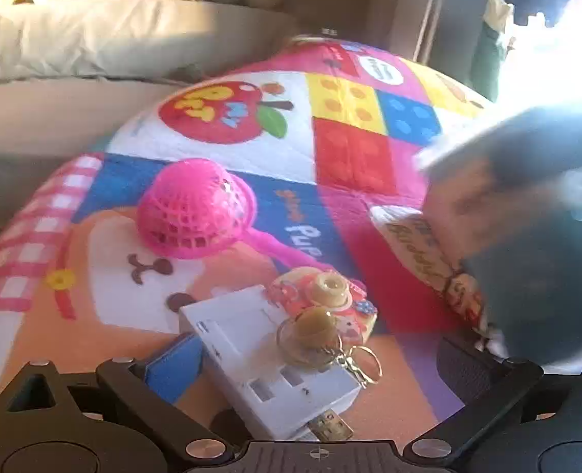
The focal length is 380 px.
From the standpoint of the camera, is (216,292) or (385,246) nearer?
(216,292)

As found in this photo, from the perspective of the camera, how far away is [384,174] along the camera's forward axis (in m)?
0.406

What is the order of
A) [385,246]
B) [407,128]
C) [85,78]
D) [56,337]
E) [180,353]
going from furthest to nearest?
[85,78], [407,128], [385,246], [56,337], [180,353]

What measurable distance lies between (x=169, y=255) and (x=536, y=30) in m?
2.312

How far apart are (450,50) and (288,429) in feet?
4.077

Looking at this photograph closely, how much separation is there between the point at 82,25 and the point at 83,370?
48.48 inches

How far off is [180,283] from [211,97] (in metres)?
0.261

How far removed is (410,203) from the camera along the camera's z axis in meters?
0.383

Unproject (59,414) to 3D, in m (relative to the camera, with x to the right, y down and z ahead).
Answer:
(-0.050, 0.037, 0.064)

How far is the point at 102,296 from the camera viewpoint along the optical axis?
0.179m

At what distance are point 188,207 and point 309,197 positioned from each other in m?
0.143

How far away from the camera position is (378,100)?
473mm

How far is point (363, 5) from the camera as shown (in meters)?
1.062

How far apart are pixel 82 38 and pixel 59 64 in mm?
114

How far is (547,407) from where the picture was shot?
7.4cm

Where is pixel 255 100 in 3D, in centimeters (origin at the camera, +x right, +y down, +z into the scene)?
(-4.0, -14.7, 39.8)

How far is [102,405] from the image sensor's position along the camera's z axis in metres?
0.085

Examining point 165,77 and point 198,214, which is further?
point 165,77

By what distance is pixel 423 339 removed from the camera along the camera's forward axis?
0.206 meters

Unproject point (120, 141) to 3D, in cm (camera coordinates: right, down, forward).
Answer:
(-15.9, -8.8, 32.3)

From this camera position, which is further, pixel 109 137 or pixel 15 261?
pixel 109 137

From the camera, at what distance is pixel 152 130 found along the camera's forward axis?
339 millimetres

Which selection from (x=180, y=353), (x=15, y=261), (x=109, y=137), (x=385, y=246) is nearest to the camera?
(x=180, y=353)
